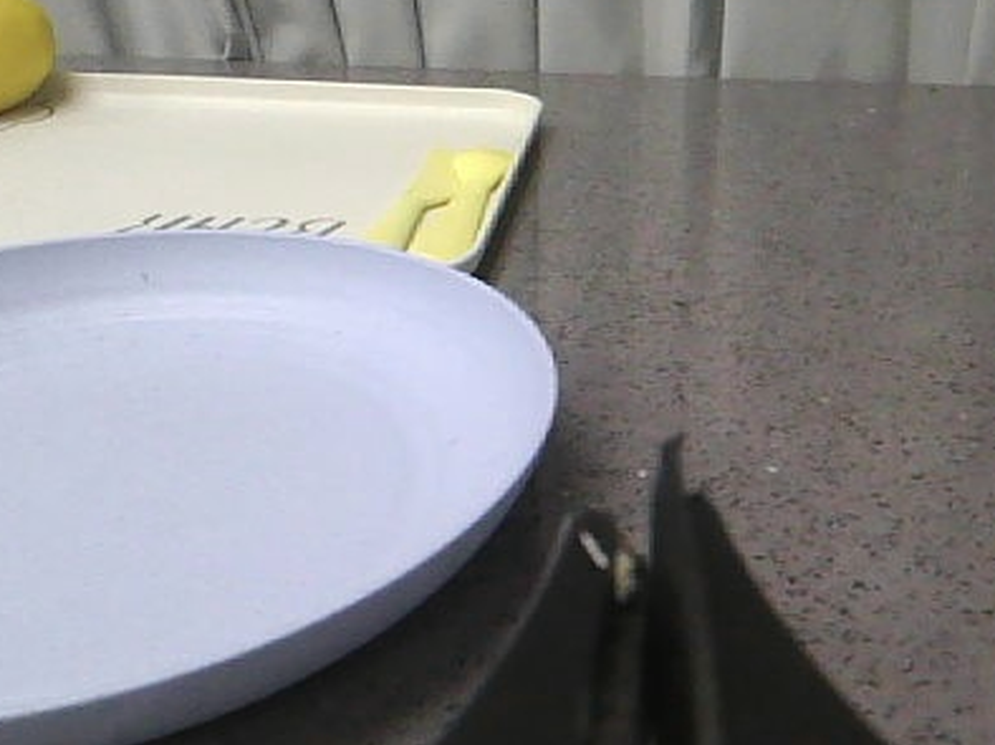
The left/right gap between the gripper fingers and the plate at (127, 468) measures 13.0 cm to the left.
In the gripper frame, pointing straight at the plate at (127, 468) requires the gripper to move down.
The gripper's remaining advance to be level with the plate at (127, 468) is 18.1 cm.
